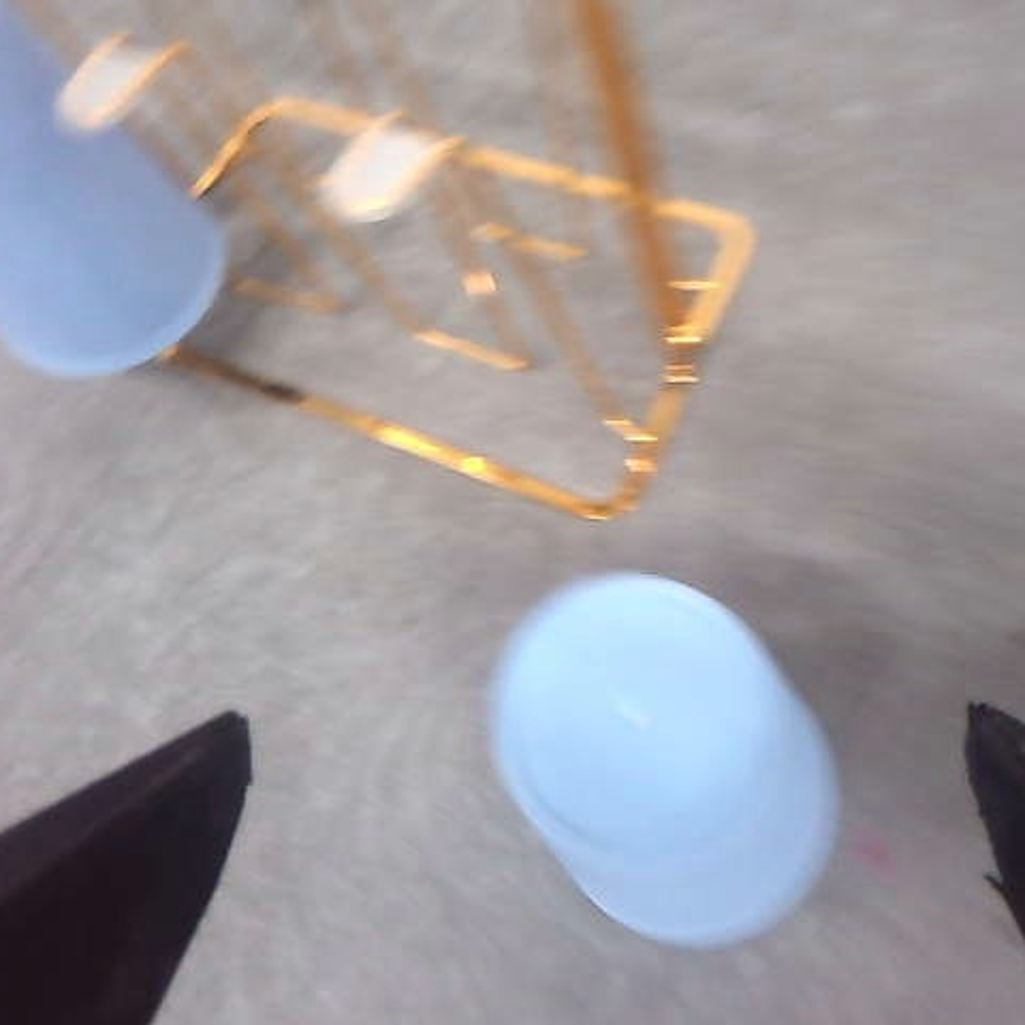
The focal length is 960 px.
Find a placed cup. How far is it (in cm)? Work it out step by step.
Position in the image: (663, 757)
Opposite edges: (549, 843), (778, 672)
Apparent span = sqrt((778 - 549)^2 + (843 - 672)^2) = 286 px
Physical span ≈ 5.5 cm
Distance from the camera = focal length * physical span / apparent span = 960 * 5.5 / 286 = 18.5 cm
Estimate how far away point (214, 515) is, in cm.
34.9
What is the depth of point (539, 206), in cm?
37.8
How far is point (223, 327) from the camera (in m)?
0.38
